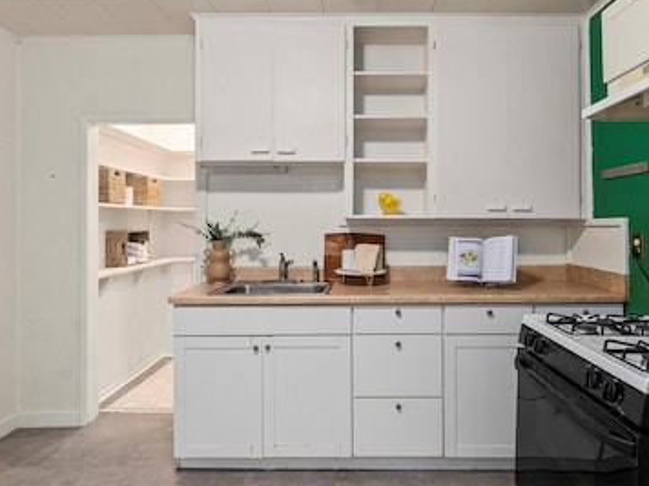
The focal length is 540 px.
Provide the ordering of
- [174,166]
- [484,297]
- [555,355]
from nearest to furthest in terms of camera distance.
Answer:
[555,355], [484,297], [174,166]

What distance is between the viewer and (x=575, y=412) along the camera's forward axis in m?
1.65

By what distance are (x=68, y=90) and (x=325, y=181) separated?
181 centimetres

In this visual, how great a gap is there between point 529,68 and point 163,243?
12.7 ft

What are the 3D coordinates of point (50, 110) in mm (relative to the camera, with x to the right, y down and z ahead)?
(-1799, -891, 3613)

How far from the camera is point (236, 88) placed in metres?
3.13

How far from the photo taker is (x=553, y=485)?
186 cm

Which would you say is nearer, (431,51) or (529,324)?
(529,324)

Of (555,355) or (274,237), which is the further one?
(274,237)

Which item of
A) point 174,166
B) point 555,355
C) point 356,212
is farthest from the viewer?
point 174,166

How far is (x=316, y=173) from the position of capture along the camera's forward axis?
136 inches

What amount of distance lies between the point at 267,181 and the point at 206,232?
0.50m

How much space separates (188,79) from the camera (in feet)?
11.7

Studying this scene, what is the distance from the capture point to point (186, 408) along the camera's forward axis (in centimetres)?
293

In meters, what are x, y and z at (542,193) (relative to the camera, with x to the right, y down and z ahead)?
(1.27, -0.29, 3.05)

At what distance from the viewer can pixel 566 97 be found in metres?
2.99

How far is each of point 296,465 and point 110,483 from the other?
0.93 meters

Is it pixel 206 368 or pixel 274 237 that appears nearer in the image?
pixel 206 368

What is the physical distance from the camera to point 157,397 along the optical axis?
4.22 meters

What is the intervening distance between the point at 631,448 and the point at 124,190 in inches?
153

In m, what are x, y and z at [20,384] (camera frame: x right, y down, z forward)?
(-1.95, 0.90, 3.75)

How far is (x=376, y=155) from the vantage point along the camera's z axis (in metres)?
3.38

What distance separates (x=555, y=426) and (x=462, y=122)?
179 centimetres
